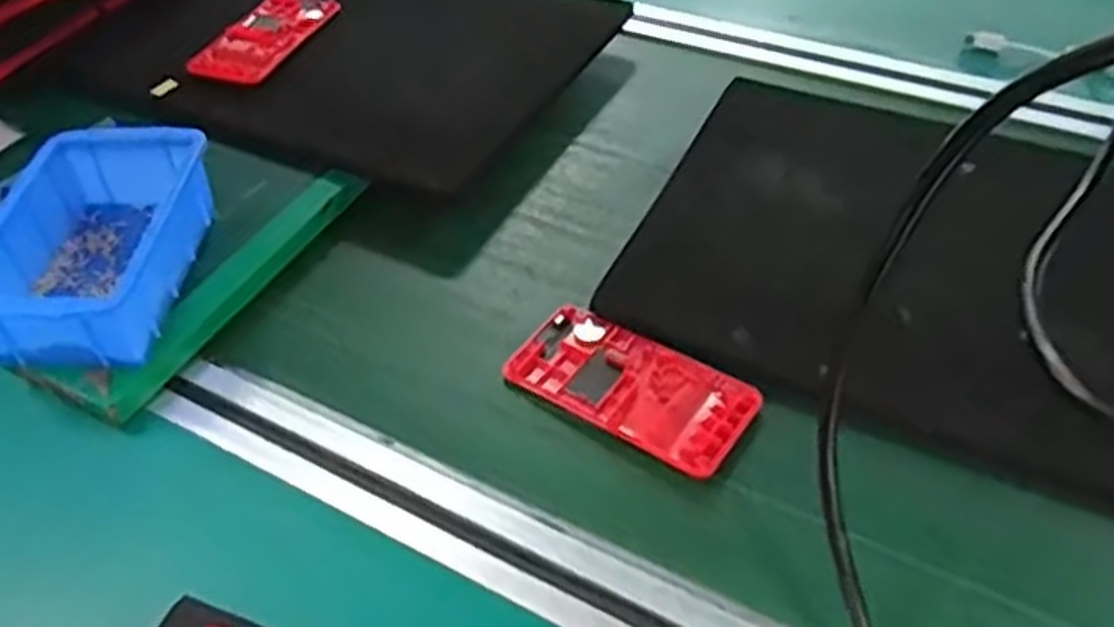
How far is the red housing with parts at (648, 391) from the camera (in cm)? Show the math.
Edges: (527, 337), (738, 442)
Actual size ≈ 11.9 cm
Size in the image = √((738 − 527)² + (442 − 337)²) = 236 px
Focal length ≈ 980 px
Distance = focal length × actual size / size in the image = 980 × 11.9 / 236 = 49.4 cm
